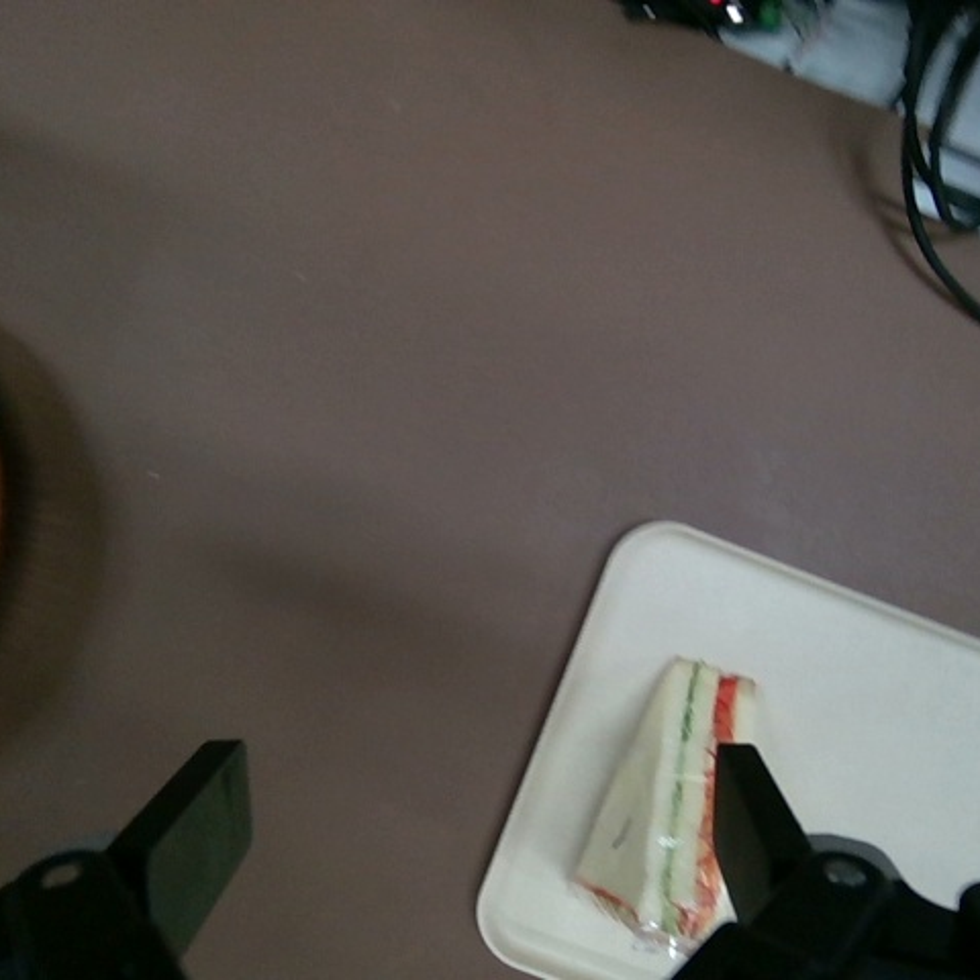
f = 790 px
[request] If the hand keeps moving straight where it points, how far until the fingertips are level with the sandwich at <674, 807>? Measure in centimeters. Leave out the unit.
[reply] 19.7
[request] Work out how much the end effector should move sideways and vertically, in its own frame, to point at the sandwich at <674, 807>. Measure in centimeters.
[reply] right: 7.5, then down: 13.0
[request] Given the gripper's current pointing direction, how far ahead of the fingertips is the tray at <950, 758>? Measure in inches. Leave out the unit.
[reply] 10.5
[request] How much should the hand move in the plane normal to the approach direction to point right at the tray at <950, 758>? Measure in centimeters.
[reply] right: 24.5, then down: 14.2
